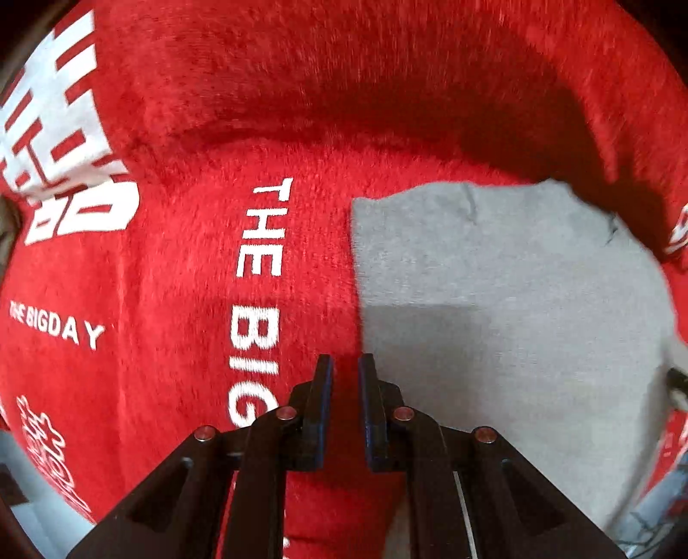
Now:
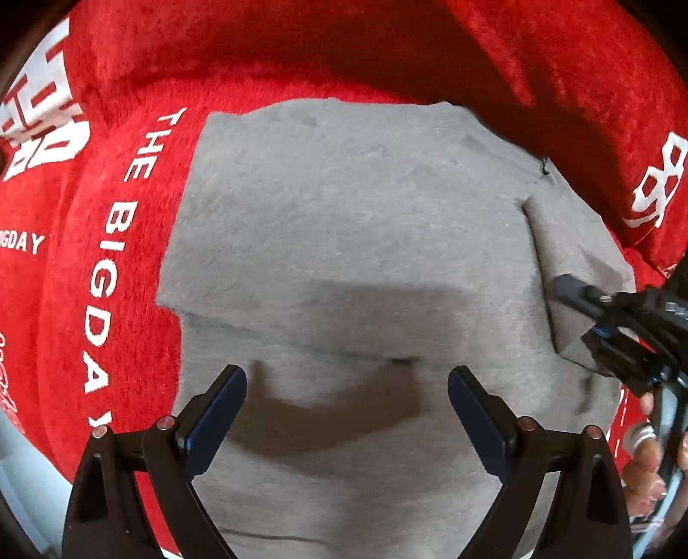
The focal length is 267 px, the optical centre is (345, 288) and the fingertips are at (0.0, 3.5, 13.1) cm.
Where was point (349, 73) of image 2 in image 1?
[477, 153]
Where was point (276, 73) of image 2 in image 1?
[400, 147]
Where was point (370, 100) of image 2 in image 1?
[494, 181]
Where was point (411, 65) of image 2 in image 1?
[531, 148]
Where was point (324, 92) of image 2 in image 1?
[450, 172]
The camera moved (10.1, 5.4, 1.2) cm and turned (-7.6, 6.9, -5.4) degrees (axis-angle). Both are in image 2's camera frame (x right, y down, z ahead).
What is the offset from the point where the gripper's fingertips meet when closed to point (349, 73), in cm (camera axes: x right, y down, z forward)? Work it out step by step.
Match in image 1: (477, 153)
Lens distortion: too large to triangulate
Estimated depth ≈ 17.9 cm
Right of the camera ≈ 0.3 cm
Down from the camera ≈ -19.0 cm
Offset = (right, down, depth) - fingertips = (0.3, -19.0, 17.9) - (0.0, 3.5, 13.1) = (0.3, -22.5, 4.8) cm
Would the fingertips close on that exact spot? no
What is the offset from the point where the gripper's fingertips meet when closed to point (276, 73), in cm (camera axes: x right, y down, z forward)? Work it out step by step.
Match in image 1: (400, 147)
Lens distortion: too large to triangulate
Estimated depth ≈ 18.2 cm
Right of the camera ≈ -6.5 cm
Down from the camera ≈ -20.1 cm
Offset = (right, down, depth) - fingertips = (-6.5, -20.1, 18.2) - (0.0, 3.5, 13.1) = (-6.5, -23.6, 5.1) cm
Would the fingertips close on that exact spot? no
